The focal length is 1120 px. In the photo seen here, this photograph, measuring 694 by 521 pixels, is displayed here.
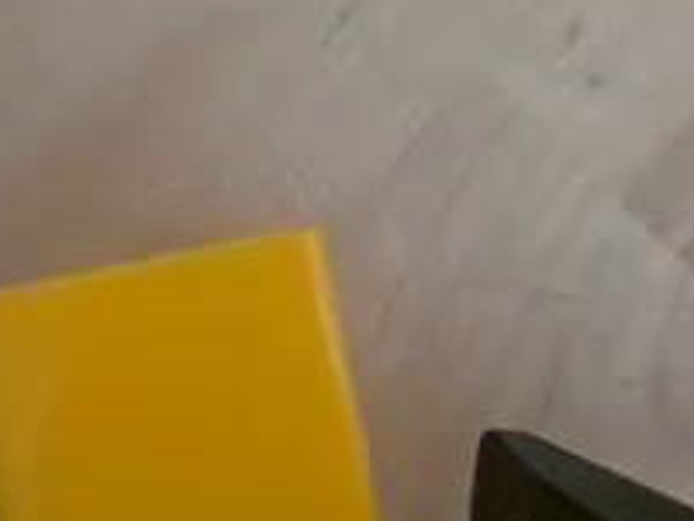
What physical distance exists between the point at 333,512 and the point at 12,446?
0.026 metres

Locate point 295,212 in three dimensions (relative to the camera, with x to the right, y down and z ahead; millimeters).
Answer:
(-6, -5, 121)

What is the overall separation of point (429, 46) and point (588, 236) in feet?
0.085

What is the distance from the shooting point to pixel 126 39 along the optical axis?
0.119m

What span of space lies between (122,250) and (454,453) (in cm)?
4.1

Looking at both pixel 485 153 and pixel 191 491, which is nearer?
pixel 191 491

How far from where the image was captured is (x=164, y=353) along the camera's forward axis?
8.7 cm

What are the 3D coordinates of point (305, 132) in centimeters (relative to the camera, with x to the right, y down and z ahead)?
(-0.5, -1.4, 12.2)

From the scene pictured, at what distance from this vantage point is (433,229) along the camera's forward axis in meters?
0.123

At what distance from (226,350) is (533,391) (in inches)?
1.85

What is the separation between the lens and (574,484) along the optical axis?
9.6 centimetres

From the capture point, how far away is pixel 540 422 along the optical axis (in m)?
0.124

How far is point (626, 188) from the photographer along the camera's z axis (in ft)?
0.415

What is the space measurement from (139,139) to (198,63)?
1.0 cm

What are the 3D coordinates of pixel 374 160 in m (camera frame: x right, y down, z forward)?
(0.002, -0.011, 0.123)

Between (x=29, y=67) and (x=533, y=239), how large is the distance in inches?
2.23

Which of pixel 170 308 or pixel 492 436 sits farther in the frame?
pixel 492 436

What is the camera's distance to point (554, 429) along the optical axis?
12.5 cm

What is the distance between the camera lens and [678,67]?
5.03 inches

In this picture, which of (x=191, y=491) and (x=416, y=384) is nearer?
(x=191, y=491)

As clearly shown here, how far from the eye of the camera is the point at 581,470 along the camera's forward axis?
0.101 m
